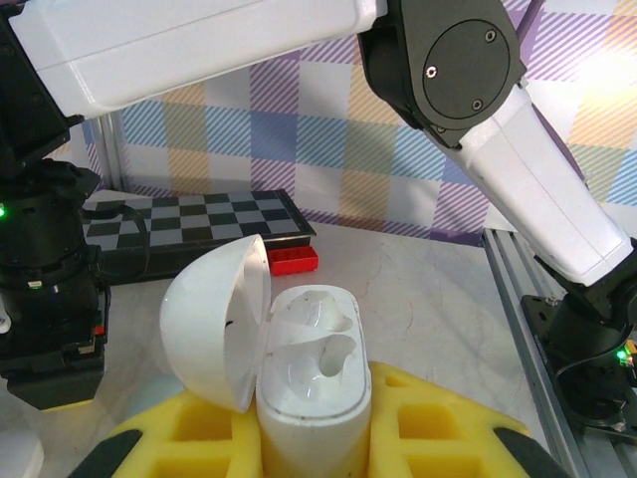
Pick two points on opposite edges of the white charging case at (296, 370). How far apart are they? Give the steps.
True span: about 4.2 cm
Edges: (194, 262), (360, 438)
Apparent span = sqrt((360 - 194)^2 + (438 - 262)^2) = 242 px
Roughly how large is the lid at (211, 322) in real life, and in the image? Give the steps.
True span: about 2.9 cm
Edges: (199, 394), (226, 245)
Apparent span = sqrt((226 - 199)^2 + (394 - 245)^2) = 151 px
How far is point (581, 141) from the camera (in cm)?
60.5
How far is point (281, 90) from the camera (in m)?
0.674
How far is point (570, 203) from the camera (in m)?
0.284
